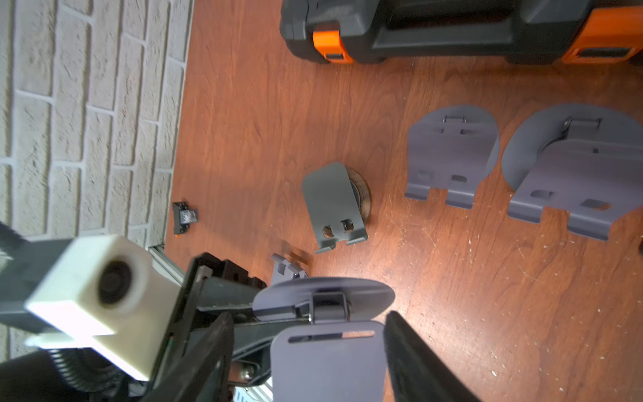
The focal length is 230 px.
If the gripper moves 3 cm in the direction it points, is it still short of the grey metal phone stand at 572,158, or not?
yes
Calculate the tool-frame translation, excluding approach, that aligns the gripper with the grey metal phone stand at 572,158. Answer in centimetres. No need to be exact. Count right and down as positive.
[+16, -5]
